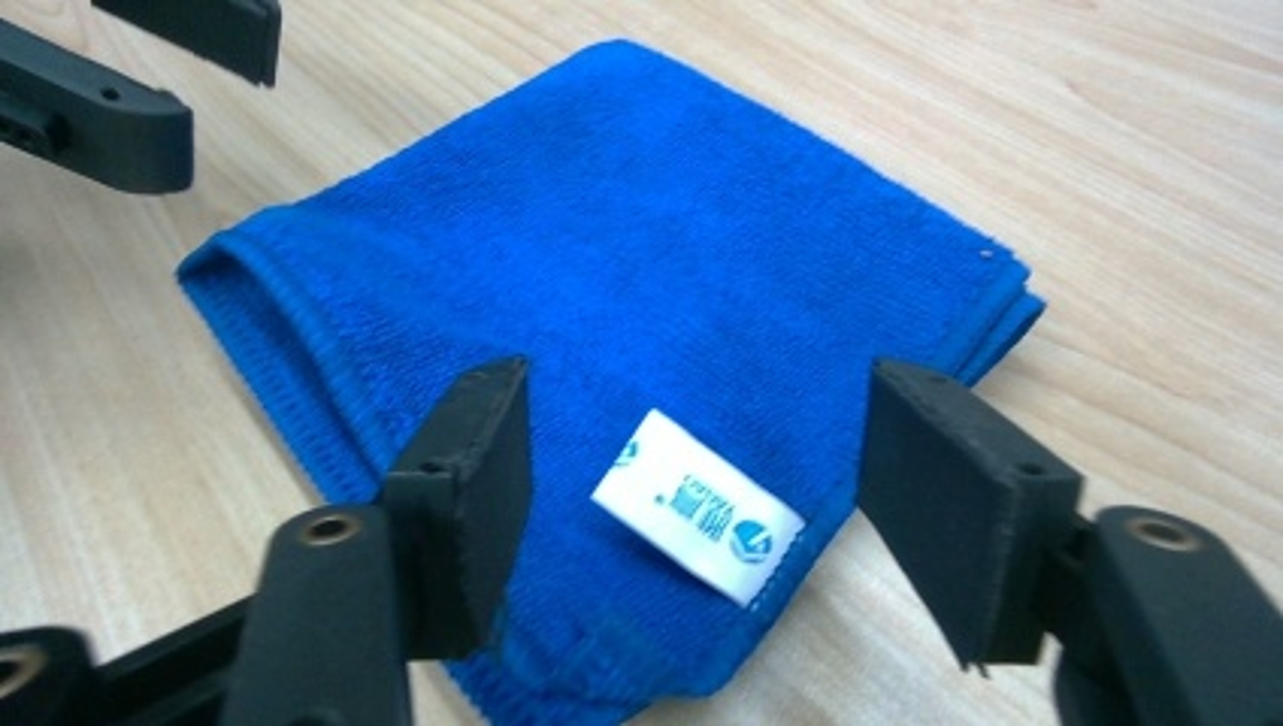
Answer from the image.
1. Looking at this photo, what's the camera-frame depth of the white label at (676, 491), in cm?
approx. 11.8 cm
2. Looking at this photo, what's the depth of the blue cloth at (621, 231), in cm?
approx. 17.4 cm
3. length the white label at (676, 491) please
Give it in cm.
approx. 3.5 cm
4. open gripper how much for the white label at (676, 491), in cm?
approx. 1.9 cm
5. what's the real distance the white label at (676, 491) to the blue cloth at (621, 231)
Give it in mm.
approx. 81 mm
